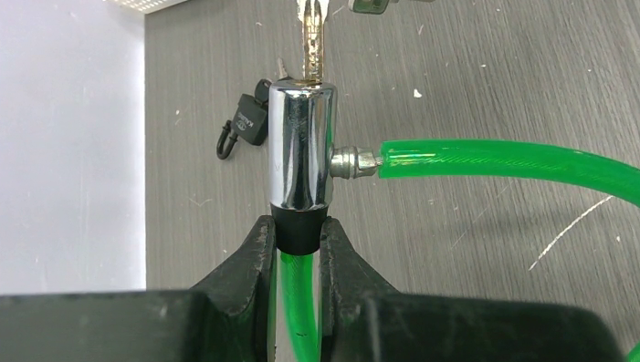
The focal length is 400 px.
**Check which of pixel (393, 271) and pixel (136, 281) is farther from the camera.
1) pixel (136, 281) 2) pixel (393, 271)**
1

**Check which of pixel (288, 52) and pixel (72, 91) is farther from the camera.
1) pixel (72, 91) 2) pixel (288, 52)**
1

**Check which of pixel (171, 70) and pixel (214, 143) is farther from the camera.
1) pixel (214, 143) 2) pixel (171, 70)**
2

**Determine whether pixel (157, 168) is located at a distance greater than 1300 mm from the camera.
1) Yes 2) No**
2

**Pixel (393, 271) is how far from pixel (288, 52)?
1) 153 mm 2) 299 mm 3) 582 mm 4) 79 mm**
2

**If you stretched a string from pixel (157, 168) straight to pixel (72, 91), how long would it be?
1) 283 mm 2) 190 mm**
2

**What is the distance between pixel (171, 70) and pixel (136, 281), measured point to point?
1) 367 mm 2) 186 mm**
1

